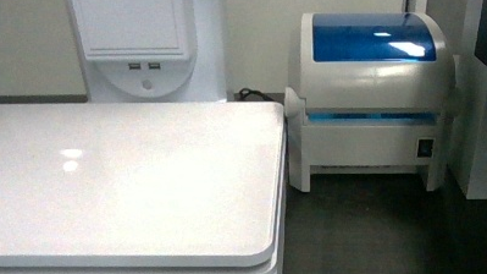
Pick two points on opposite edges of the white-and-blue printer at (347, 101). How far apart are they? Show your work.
Physical span ≈ 17.1 cm
Opposite edges: (284, 102), (449, 101)
Span in pixels = √((449 - 284)² + (102 - 101)²) = 165 px
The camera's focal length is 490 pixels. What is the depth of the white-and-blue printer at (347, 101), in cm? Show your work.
Distance from the camera = focal length · physical span / span in pixels = 490 · 17.1 / 165 = 50.8 cm
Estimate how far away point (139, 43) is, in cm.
57.0
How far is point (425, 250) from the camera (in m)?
0.474
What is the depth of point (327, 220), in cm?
51.8
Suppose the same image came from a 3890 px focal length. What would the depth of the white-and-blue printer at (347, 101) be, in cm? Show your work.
Distance from the camera = focal length · physical span / span in pixels = 3890 · 17.1 / 165 = 403.1 cm
